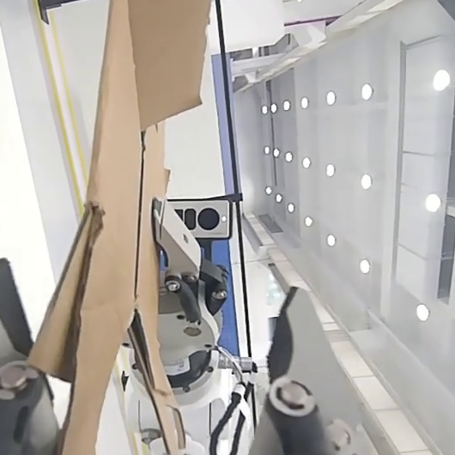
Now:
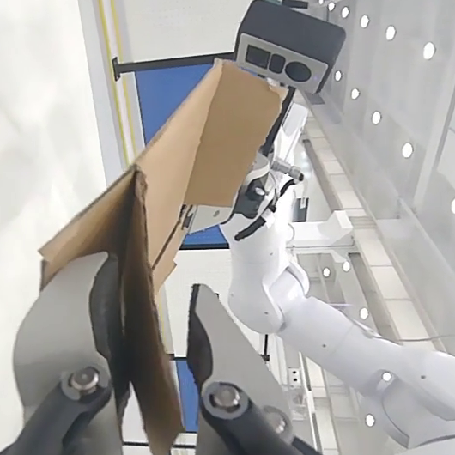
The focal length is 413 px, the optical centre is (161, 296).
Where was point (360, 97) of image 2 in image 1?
[313, 224]
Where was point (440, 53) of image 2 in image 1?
[376, 183]
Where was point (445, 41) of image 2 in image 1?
[379, 173]
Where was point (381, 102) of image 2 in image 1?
[333, 227]
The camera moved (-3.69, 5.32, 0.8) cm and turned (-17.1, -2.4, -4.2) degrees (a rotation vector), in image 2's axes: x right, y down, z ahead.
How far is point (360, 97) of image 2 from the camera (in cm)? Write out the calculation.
Same point in image 1: (313, 224)
Lens distortion: too large to triangulate
Estimated depth: about 627.1 cm
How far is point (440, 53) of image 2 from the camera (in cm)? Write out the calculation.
Same point in image 1: (376, 183)
Lens distortion: too large to triangulate
Estimated depth: about 477.4 cm
